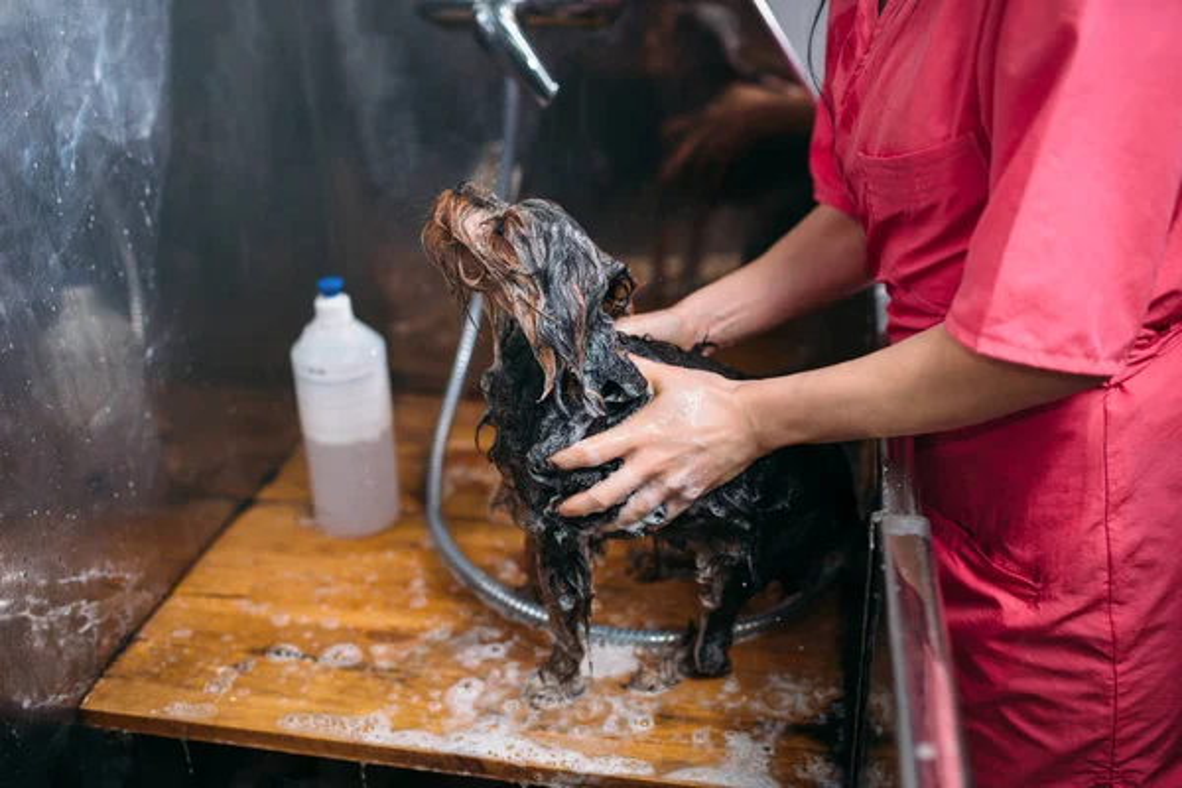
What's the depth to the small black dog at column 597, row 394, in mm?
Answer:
Looks like 1267 mm.
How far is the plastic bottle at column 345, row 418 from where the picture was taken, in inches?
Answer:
The depth is 65.4 in.
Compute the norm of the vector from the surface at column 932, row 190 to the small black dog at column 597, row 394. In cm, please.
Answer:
It's about 29.9 cm.
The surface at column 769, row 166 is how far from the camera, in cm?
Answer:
It's about 173.6 cm away.
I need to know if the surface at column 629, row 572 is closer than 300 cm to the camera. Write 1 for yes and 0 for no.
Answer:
1
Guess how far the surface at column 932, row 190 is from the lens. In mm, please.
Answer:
The camera is 1157 mm from the surface at column 932, row 190.
